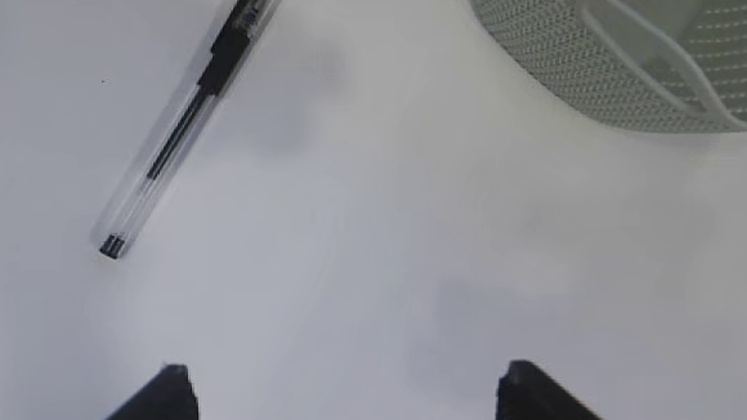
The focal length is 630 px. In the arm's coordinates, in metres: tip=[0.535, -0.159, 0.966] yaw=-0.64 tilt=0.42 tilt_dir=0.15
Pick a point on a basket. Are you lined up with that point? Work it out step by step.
Basket: at (605, 53)
Where the gripper would land: (221, 255)
Offset right in the picture ≈ 0.150 m
Offset up in the picture ≈ 0.087 m
Picture right, in the arm's axes = (cos(yaw), sin(yaw)) = (cos(-0.64), sin(-0.64)) = (0.802, -0.597)
Picture up, in the arm's axes = (-sin(yaw), cos(yaw)) = (0.597, 0.802)
Move = offset right * picture right + offset up * picture up = 0.150 * (0.802, -0.597) + 0.087 * (0.597, 0.802) = (0.172, -0.020) m
Goal = tip + move = (0.535, -0.159) + (0.172, -0.020) = (0.707, -0.179) m
Distance to move = sqrt(0.172^2 + (-0.020)^2) = 0.173 m
Lined up (within 0.02 m)? 0.173 >= 0.02, so no
